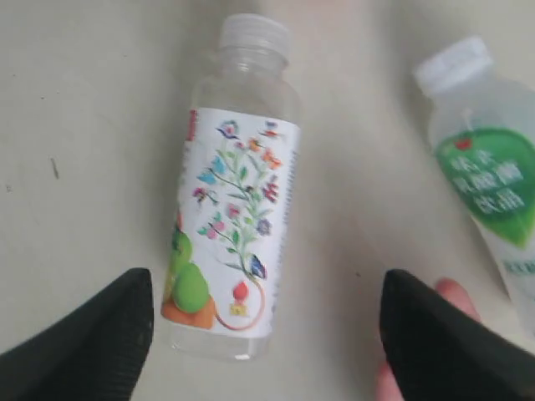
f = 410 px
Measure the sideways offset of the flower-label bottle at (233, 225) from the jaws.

left 1.5 cm

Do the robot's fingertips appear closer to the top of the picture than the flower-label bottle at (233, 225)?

no

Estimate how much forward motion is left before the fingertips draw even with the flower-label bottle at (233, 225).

8.5 cm

